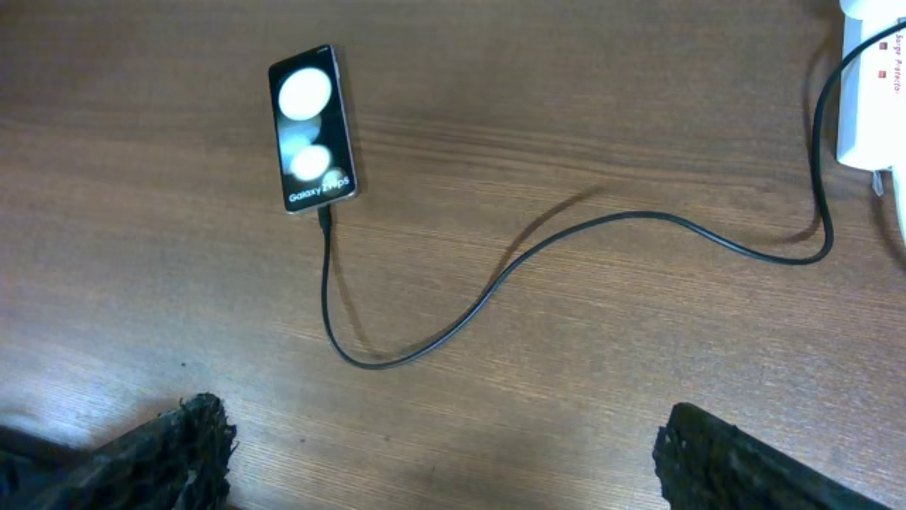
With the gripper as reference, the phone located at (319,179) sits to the left.
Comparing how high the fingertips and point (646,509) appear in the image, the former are higher.
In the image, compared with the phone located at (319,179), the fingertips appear lower.
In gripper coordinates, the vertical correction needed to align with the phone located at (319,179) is 4.1 centimetres down.
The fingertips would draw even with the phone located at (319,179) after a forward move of 33.5 centimetres.
